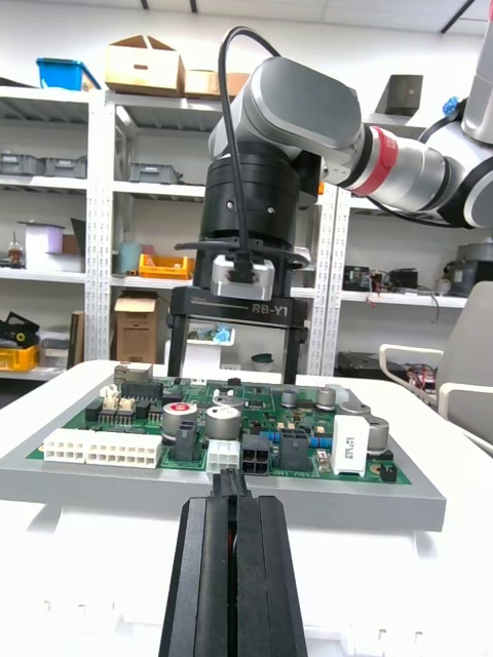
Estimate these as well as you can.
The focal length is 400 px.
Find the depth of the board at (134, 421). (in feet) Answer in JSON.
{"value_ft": 0.8}
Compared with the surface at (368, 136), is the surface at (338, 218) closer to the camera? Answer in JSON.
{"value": false}
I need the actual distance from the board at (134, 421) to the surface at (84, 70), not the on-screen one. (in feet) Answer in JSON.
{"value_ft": 9.0}
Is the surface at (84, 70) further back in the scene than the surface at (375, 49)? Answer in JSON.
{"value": false}
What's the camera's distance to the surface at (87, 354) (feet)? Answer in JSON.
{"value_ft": 8.1}
